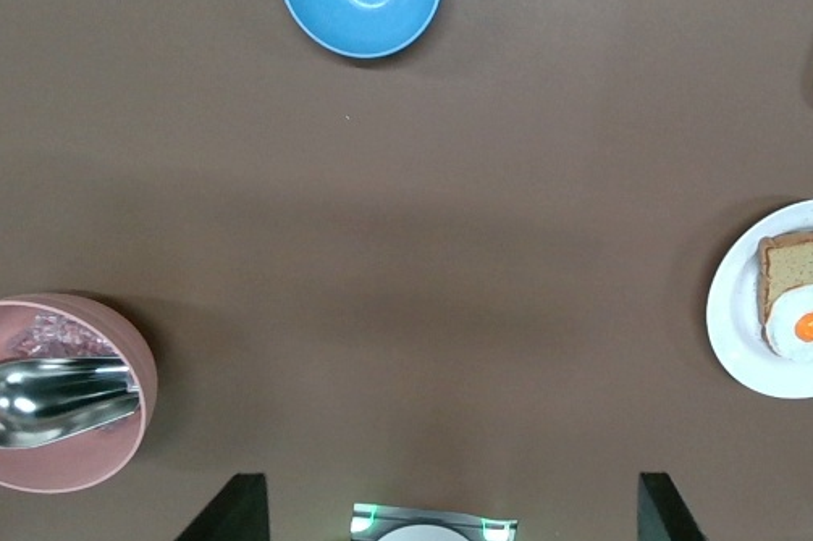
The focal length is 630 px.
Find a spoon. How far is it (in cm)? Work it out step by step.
Location: (31, 402)
Endpoints: (54, 360), (56, 440)
Size in the image = sqrt((56 - 54)^2 + (440 - 360)^2) = 80 px
True size: about 8.0 cm
Depth = focal length * true size / size in the image = 630 * 8.0 / 80 = 63.0 cm
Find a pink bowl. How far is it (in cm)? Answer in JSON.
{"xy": [78, 461], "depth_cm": 61.6}
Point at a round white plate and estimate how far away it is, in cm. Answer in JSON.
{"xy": [745, 356], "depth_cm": 67.9}
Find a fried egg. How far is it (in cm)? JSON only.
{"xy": [810, 315], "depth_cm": 65.0}
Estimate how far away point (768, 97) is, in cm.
61.6
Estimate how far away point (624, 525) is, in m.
0.756
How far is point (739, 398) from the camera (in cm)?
71.2
